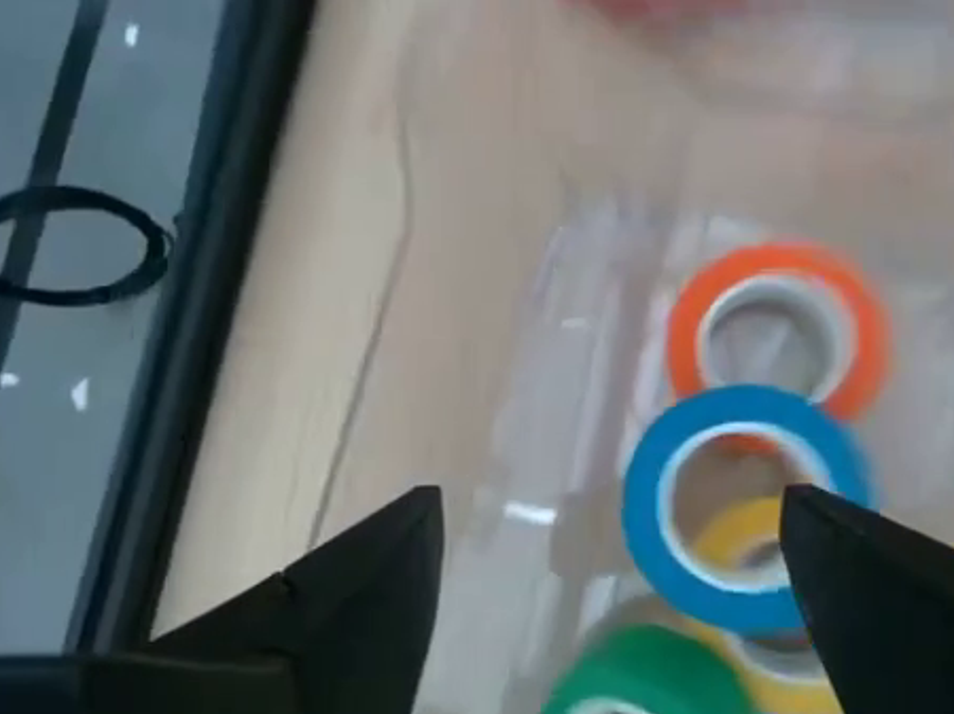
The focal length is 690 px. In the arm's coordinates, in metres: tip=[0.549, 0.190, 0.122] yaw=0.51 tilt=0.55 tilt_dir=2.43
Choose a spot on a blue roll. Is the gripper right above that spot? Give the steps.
Blue roll: at (647, 509)
Spot straight below the gripper: (642, 506)
Error right in the image ≈ 0.001 m
Error up in the image ≈ 0.000 m
Image right, in the arm's axes = (cos(yaw), sin(yaw)) = (cos(0.51), sin(0.51)) = (0.873, 0.488)
Image up, in the arm's axes = (-sin(yaw), cos(yaw)) = (-0.488, 0.873)
Move = error right × image right + error up × image up = 0.001 × (0.873, 0.488) + 0.000 × (-0.488, 0.873) = (0.001, 0.000) m
Goal = tip + move = (0.549, 0.190) + (0.001, 0.000) = (0.550, 0.190) m
Distance to move = √(0.001² + 0.000²) = 0.001 m
Lined up (within 0.02 m)? 0.001 < 0.02, so yes
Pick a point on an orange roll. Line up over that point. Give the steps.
Orange roll: at (774, 263)
Spot straight below the gripper: (642, 506)
Error right in the image ≈ 0.039 m
Error up in the image ≈ 0.071 m
Image right, in the arm's axes = (cos(yaw), sin(yaw)) = (cos(0.51), sin(0.51)) = (0.873, 0.488)
Image up, in the arm's axes = (-sin(yaw), cos(yaw)) = (-0.488, 0.873)
Move = error right × image right + error up × image up = 0.039 × (0.873, 0.488) + 0.071 × (-0.488, 0.873) = (-0.001, 0.081) m
Goal = tip + move = (0.549, 0.190) + (-0.001, 0.081) = (0.548, 0.271) m
Distance to move = √((-0.001)² + 0.081²) = 0.081 m
Already lined up (within 0.02 m)? 0.081 ≥ 0.02, so no
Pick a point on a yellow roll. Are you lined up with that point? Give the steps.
Yellow roll: at (721, 554)
Spot straight below the gripper: (642, 506)
Error right in the image ≈ 0.020 m
Error up in the image ≈ -0.012 m
Image right, in the arm's axes = (cos(yaw), sin(yaw)) = (cos(0.51), sin(0.51)) = (0.873, 0.488)
Image up, in the arm's axes = (-sin(yaw), cos(yaw)) = (-0.488, 0.873)
Move = error right × image right + error up × image up = 0.020 × (0.873, 0.488) + (-0.012) × (-0.488, 0.873) = (0.023, -0.001) m
Goal = tip + move = (0.549, 0.190) + (0.023, -0.001) = (0.572, 0.189) m
Distance to move = √(0.023² + (-0.001)²) = 0.023 m
Lined up (within 0.02 m)? 0.023 ≥ 0.02, so no
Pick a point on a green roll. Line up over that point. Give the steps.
Green roll: at (647, 668)
Spot straight below the gripper: (642, 506)
Error right in the image ≈ -0.001 m
Error up in the image ≈ -0.042 m
Image right, in the arm's axes = (cos(yaw), sin(yaw)) = (cos(0.51), sin(0.51)) = (0.873, 0.488)
Image up, in the arm's axes = (-sin(yaw), cos(yaw)) = (-0.488, 0.873)
Move = error right × image right + error up × image up = -0.001 × (0.873, 0.488) + (-0.042) × (-0.488, 0.873) = (0.020, -0.037) m
Goal = tip + move = (0.549, 0.190) + (0.020, -0.037) = (0.569, 0.153) m
Distance to move = √(0.020² + (-0.037)²) = 0.042 m
Already lined up (within 0.02 m)? 0.042 ≥ 0.02, so no
